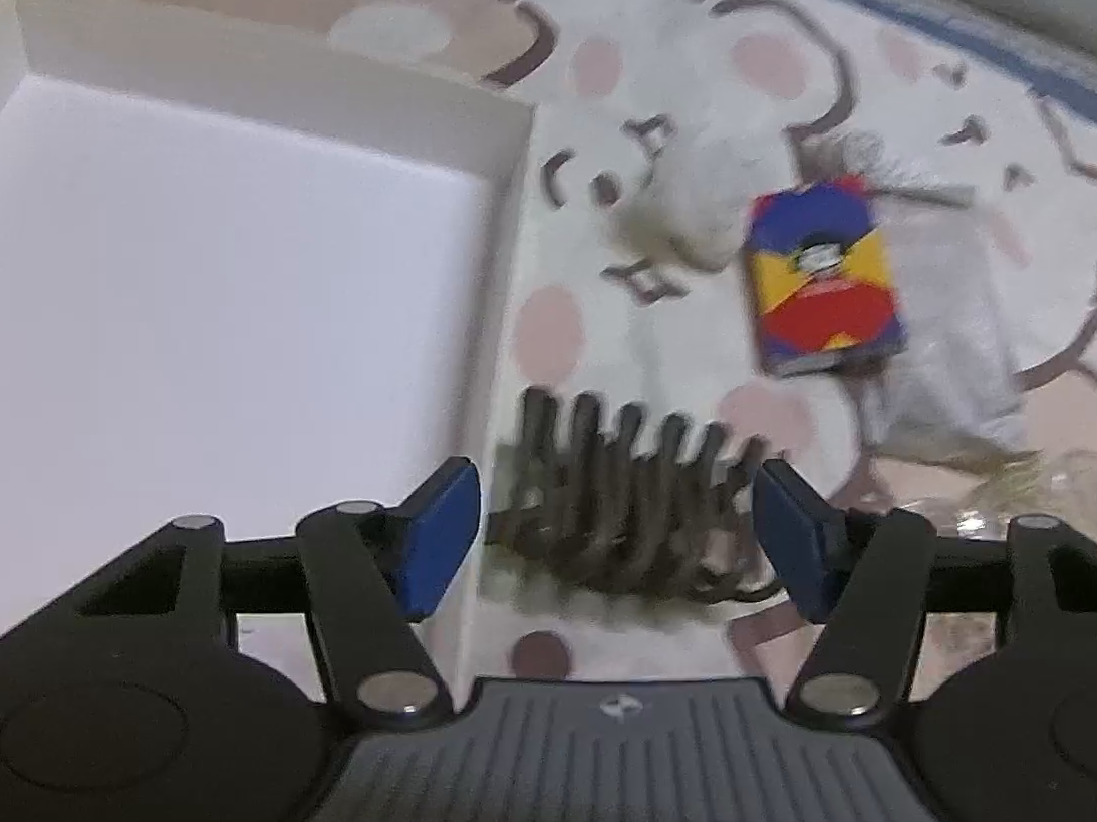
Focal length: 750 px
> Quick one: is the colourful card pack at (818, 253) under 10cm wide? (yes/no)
yes
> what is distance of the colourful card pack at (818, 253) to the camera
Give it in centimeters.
33.3
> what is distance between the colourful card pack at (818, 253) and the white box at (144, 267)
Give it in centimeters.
29.0
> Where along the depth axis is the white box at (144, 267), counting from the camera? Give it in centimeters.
25.6
